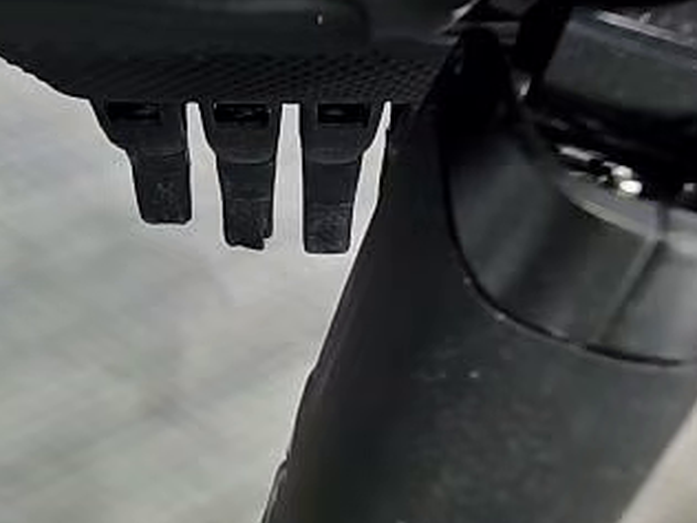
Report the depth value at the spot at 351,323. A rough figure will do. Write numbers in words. eight centimetres
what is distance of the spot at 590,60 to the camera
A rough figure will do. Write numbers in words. six centimetres
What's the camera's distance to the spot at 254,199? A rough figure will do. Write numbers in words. sixteen centimetres
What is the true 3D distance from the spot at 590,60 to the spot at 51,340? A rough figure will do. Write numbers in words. fifty-seven centimetres
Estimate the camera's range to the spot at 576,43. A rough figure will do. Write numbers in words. six centimetres
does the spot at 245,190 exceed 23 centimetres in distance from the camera nope
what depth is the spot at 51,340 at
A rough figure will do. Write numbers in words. fifty-six centimetres
